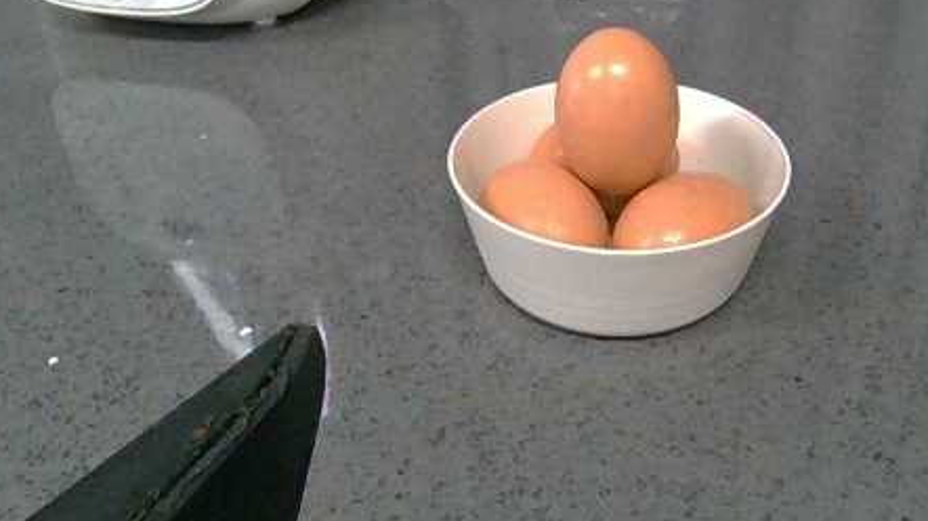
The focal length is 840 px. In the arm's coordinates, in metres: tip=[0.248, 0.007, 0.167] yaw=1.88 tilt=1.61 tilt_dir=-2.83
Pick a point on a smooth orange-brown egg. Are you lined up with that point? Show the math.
Smooth orange-brown egg: at (616, 112)
Going straight down, the gripper lands: below the image
Gap right in the image: about 0.000 m
Gap up in the image: about 0.172 m
Image right, in the arm's axes = (cos(yaw), sin(yaw)) = (cos(1.88), sin(1.88)) = (-0.304, 0.953)
Image up, in the arm's axes = (-sin(yaw), cos(yaw)) = (-0.953, -0.304)
Move = gap right * image right + gap up * image up = 0.000 * (-0.304, 0.953) + 0.172 * (-0.953, -0.304) = (-0.164, -0.052) m
Goal = tip + move = (0.248, 0.007) + (-0.164, -0.052) = (0.084, -0.045) m
Distance to move = sqrt((-0.164)^2 + (-0.052)^2) = 0.172 m
Lined up (within 0.02 m)? 0.172 >= 0.02, so no
